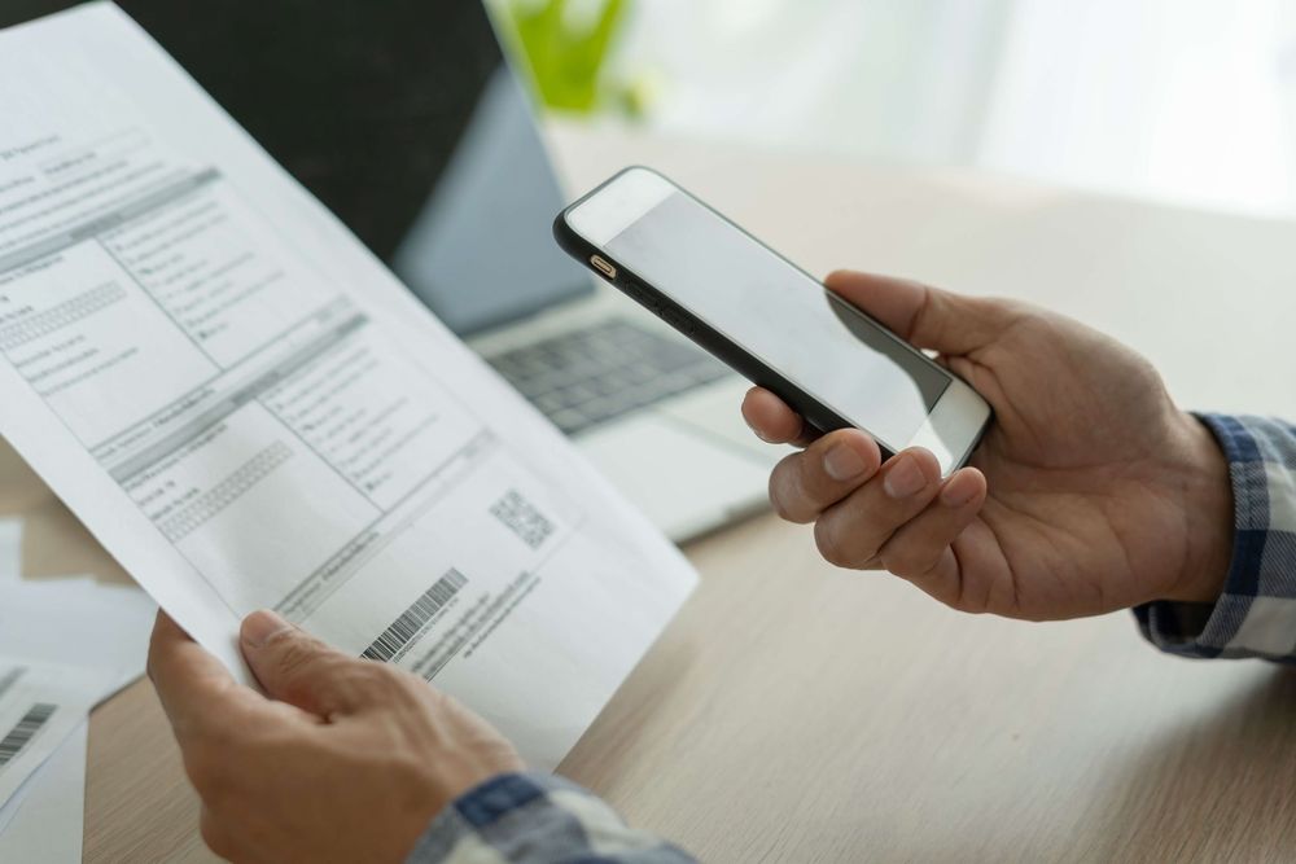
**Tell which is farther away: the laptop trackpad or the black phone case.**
the laptop trackpad

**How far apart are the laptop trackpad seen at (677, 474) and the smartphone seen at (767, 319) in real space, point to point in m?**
about 0.092 m

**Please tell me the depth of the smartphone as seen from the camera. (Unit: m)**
about 0.531 m

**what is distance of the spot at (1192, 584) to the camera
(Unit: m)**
about 0.530 m

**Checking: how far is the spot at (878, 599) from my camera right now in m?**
about 0.560 m

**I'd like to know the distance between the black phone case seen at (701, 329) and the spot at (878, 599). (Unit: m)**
about 0.109 m

